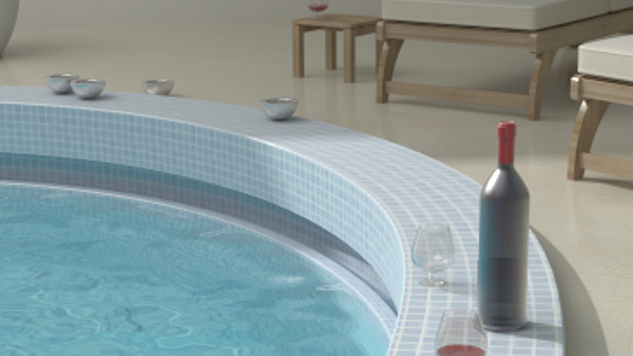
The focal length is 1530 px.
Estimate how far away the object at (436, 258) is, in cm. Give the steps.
Edge pixels: (433, 223), (433, 286)
Physical size ≈ 14.3 cm
Apparent size = 286 - 223 = 63 px
Distance from the camera = focal length × physical size / apparent size = 1530 × 14.3 / 63 = 347.3 cm
